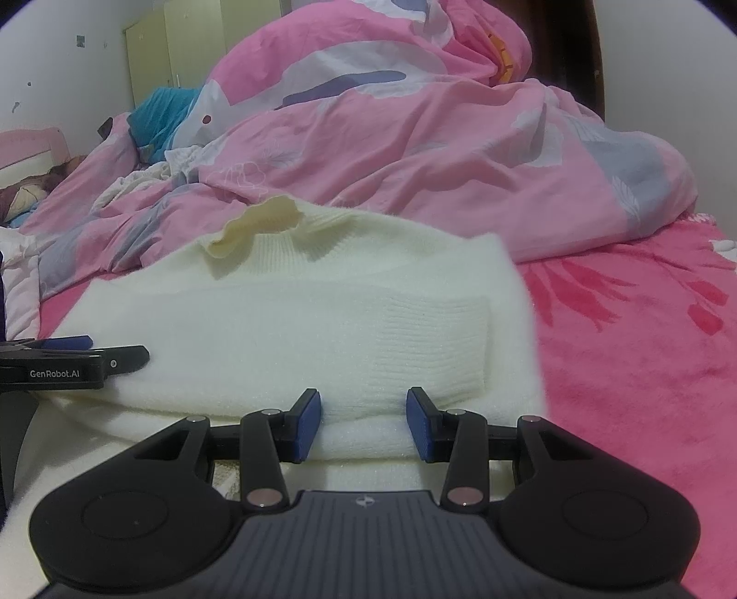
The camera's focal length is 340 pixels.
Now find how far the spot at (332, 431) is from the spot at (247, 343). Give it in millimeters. Best guess: 80mm.
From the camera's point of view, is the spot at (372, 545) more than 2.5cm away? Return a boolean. true
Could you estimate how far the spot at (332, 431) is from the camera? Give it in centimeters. Its depth is about 14.1cm.
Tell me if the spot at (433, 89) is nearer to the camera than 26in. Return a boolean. true
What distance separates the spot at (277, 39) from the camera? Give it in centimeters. The depth is 50.9cm.
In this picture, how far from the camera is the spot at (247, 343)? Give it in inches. I'd say 7.5in.
